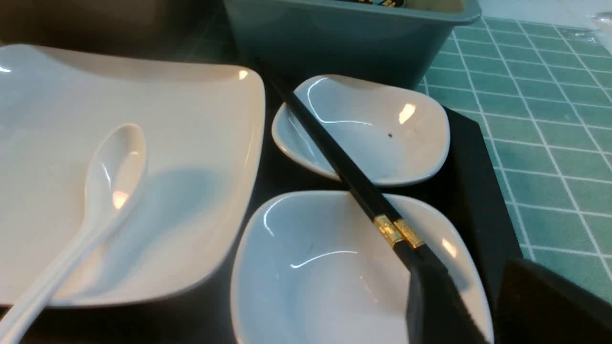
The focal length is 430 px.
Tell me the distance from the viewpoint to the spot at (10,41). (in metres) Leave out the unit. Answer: 0.412
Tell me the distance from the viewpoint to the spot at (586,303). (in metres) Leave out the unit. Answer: 0.086
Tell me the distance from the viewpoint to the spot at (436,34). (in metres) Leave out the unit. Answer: 0.357
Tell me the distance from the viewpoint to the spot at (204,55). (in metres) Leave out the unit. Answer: 0.444
